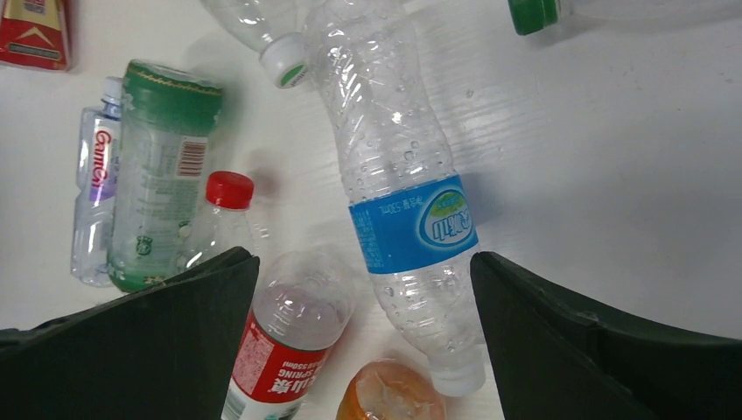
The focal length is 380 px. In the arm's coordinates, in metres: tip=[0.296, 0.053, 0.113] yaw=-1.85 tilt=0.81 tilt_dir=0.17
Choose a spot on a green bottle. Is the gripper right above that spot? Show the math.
Green bottle: pixel (162, 175)
Going straight down, the gripper lands at: (397, 233)
Error right in the image ≈ -0.181 m
Error up in the image ≈ 0.021 m
Image right, in the arm's axes = (cos(yaw), sin(yaw)) = (cos(-1.85), sin(-1.85)) = (-0.276, -0.961)
Image up, in the arm's axes = (-sin(yaw), cos(yaw)) = (0.961, -0.276)
Move = error right × image right + error up × image up = -0.181 × (-0.276, -0.961) + 0.021 × (0.961, -0.276) = (0.070, 0.168) m
New position = tip + move = (0.296, 0.053) + (0.070, 0.168) = (0.366, 0.221) m
Length of the move = √(0.070² + 0.168²) = 0.182 m
Lined up (within 0.02 m)? 0.182 ≥ 0.02, so no
